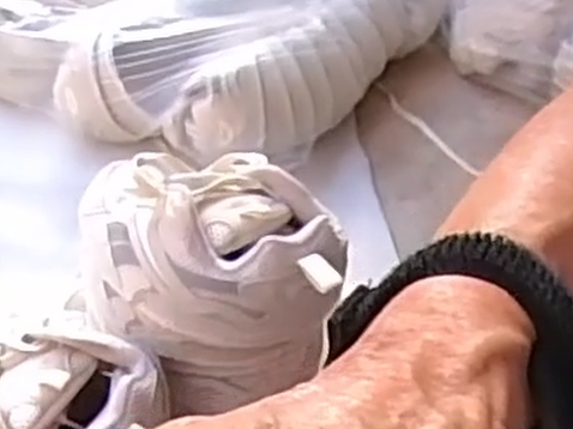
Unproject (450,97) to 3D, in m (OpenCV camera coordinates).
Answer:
(0.204, -0.149, 1.178)

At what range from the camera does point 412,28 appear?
1.232 m

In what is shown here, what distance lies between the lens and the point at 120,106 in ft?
3.491

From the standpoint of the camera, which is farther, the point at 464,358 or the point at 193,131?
the point at 193,131

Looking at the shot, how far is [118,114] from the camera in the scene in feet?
3.515

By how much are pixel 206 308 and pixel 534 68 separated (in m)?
0.689

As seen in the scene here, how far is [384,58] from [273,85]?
231 mm

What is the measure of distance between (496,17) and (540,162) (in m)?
0.944

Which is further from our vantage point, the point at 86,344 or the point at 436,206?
the point at 436,206

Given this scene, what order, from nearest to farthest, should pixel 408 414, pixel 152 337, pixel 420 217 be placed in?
pixel 408 414
pixel 152 337
pixel 420 217

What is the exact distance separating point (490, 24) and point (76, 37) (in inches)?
20.54

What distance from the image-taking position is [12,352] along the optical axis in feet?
1.981

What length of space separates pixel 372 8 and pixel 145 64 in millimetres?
307

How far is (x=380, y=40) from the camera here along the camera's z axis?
3.893 feet

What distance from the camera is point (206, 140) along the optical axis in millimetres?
1008

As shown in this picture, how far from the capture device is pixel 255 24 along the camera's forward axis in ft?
3.618

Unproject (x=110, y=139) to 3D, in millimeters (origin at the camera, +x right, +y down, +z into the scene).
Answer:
(-216, -92, 1100)

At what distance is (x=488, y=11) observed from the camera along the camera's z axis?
3.895ft

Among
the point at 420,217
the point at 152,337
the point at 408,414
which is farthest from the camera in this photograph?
the point at 420,217

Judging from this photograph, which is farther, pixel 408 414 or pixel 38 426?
pixel 38 426

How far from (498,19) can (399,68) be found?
0.135 m

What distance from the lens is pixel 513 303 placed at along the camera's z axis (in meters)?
0.206

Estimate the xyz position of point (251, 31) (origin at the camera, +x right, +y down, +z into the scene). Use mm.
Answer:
(-42, -222, 1094)
